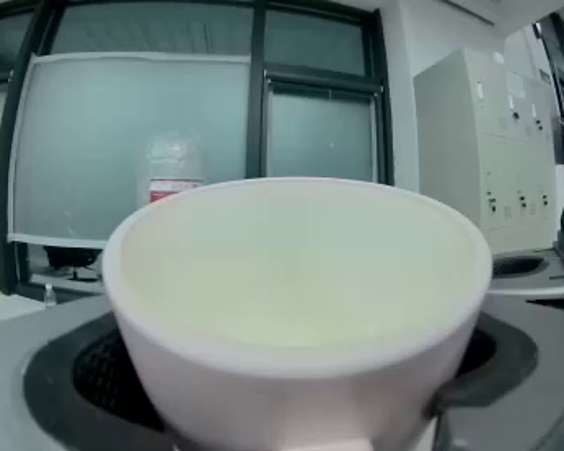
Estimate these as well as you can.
(1) Please estimate how far pixel [100, 222] lies from pixel [427, 41]. Measure in m. Digits only.
Solution: 2.39
(2) How far from the camera would you say pixel [100, 222] is? Measure in m. Digits only.
Solution: 1.29
(3) What is the Euclidean distance between pixel [486, 15] and pixel [171, 38]? Measure in m. Digits only.
Solution: 2.60
(4) Estimate how far from the lens pixel [427, 41] is. Measure in m. Digits only.
Solution: 1.18
(5) Which is closer to the camera if you compare pixel [409, 98] and pixel [504, 77]?
Solution: pixel [504, 77]
(6) Can you tell how far pixel [171, 38] is from the camera? Measure in m. Digits only.
Solution: 1.24
